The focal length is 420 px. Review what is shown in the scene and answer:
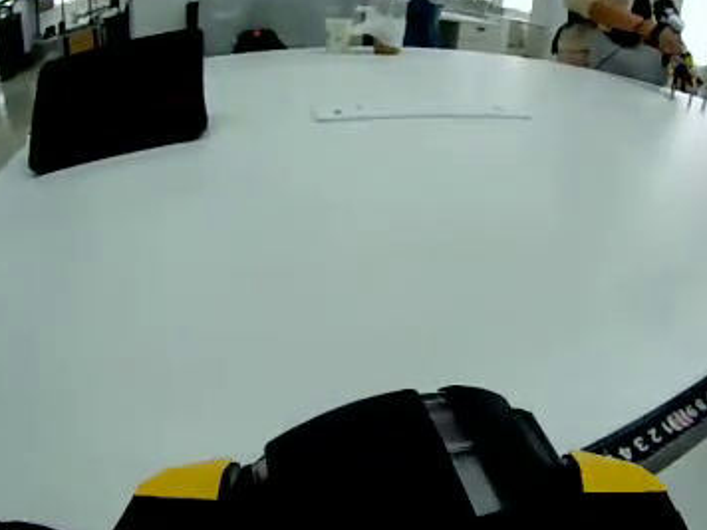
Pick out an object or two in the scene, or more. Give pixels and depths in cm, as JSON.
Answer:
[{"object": "black tape measure case", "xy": [402, 511], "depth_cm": 6.5}, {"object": "table", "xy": [282, 243], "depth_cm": 28.6}]

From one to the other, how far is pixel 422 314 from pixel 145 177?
303 mm

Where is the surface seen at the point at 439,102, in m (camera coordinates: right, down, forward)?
(0.120, -0.237, 0.570)

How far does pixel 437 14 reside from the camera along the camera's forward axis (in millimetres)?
2494

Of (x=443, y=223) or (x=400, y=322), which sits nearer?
(x=400, y=322)

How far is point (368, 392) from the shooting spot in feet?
0.630

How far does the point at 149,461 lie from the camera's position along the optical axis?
158mm

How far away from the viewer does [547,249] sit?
11.18 inches

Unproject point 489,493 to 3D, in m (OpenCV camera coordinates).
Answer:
(0.024, 0.042, 0.066)

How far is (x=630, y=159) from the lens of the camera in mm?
456

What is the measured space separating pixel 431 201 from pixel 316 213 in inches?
3.70

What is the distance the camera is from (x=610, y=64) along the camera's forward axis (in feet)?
3.783

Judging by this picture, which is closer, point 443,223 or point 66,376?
point 66,376

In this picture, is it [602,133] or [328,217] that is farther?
[602,133]

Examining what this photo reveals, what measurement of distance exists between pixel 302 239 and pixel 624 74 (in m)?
1.475

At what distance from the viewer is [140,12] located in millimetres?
3517

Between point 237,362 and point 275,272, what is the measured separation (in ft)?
0.237

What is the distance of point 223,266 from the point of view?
265 mm
